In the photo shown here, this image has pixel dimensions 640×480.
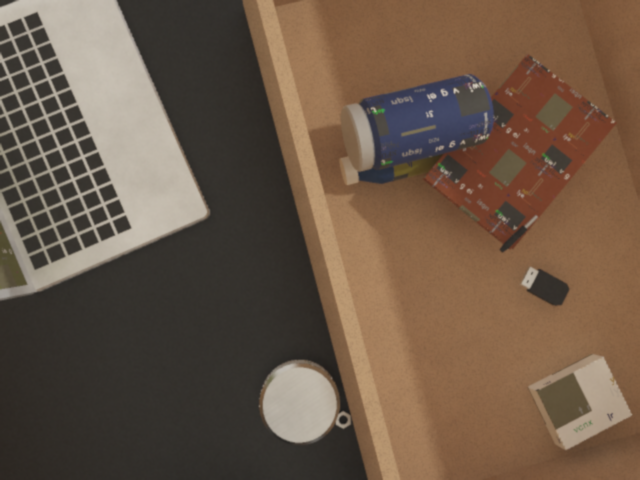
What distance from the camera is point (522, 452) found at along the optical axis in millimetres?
648

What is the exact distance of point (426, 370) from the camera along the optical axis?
648 millimetres

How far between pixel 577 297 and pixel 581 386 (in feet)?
0.327

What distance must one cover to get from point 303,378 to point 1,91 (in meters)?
0.452

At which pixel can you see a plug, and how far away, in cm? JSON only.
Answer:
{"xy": [545, 286], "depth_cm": 65.3}

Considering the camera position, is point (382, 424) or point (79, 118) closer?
point (382, 424)

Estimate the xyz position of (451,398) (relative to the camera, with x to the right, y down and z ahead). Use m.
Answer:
(0.147, 0.177, 0.648)

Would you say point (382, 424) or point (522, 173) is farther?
point (522, 173)

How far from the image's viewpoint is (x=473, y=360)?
652 mm

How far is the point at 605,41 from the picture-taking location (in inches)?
26.05

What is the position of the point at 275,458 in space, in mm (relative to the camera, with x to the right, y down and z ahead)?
(-49, 239, 635)

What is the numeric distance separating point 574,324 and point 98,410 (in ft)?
1.766

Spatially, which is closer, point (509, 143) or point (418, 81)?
point (509, 143)

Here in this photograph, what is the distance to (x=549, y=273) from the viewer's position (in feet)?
2.179

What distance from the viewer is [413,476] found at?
639 millimetres

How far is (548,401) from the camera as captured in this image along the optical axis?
628 millimetres

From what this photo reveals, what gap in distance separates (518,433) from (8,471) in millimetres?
556

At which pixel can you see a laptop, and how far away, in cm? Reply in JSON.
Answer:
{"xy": [81, 146], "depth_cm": 63.4}

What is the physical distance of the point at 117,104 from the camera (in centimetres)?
64.0
